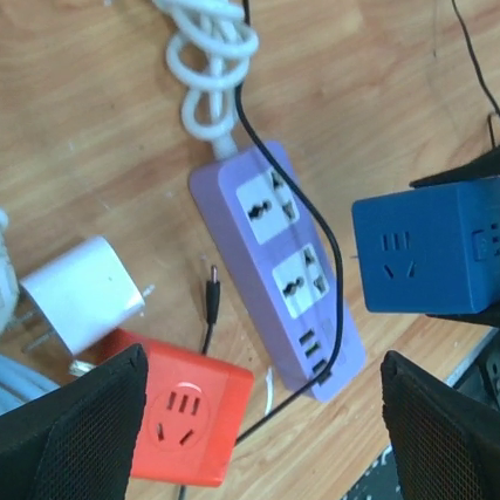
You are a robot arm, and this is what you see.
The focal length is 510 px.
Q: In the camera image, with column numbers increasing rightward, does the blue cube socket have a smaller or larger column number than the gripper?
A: larger
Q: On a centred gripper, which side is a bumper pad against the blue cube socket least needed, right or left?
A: left
